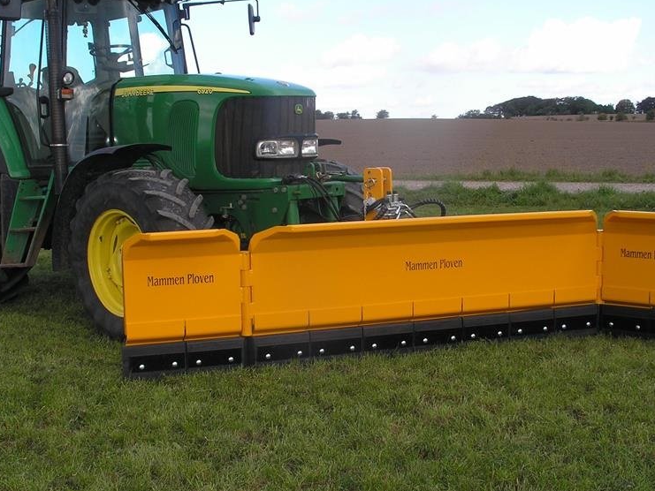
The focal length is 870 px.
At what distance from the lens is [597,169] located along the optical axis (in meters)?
24.6

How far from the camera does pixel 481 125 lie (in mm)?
48572

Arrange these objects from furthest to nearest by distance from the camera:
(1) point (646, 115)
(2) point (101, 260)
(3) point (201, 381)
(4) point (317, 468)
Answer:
(1) point (646, 115)
(2) point (101, 260)
(3) point (201, 381)
(4) point (317, 468)

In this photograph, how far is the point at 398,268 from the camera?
5426 mm

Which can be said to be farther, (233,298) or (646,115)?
(646,115)

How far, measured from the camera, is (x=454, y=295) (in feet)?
18.3

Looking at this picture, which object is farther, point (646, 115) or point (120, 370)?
point (646, 115)

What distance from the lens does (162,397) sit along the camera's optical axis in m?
4.56

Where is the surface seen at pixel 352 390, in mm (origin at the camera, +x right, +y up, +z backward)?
(133, -781, -4710)

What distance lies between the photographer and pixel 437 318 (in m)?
5.50

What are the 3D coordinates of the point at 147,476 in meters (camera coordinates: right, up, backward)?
(-0.75, -0.97, -3.65)

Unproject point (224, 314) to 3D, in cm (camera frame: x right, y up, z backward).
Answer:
(-60, -40, -504)

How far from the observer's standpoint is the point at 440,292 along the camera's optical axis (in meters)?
5.54

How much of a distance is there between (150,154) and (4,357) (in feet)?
5.74

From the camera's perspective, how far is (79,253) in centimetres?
587

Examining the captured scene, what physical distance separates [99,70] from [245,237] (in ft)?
5.91

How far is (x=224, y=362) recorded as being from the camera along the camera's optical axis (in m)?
5.03

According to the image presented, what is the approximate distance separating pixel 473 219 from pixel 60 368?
270cm

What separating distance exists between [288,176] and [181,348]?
5.85 feet

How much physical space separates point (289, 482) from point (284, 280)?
1.77m

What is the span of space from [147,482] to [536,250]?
3199 mm

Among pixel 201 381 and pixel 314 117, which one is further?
pixel 314 117

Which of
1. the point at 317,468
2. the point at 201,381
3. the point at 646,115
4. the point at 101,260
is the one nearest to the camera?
the point at 317,468
